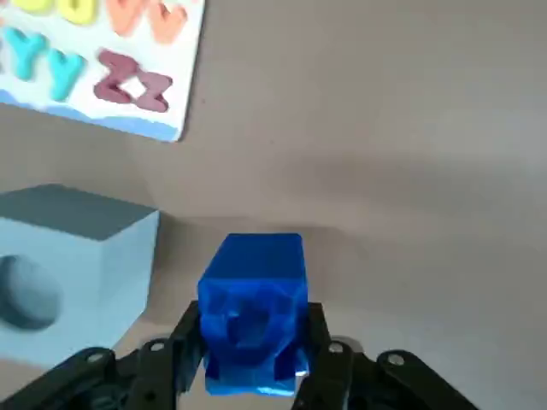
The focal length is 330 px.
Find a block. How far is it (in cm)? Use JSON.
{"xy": [253, 284], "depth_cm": 13.1}
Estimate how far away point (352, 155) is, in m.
0.243
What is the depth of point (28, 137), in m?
0.253
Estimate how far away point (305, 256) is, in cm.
26.3
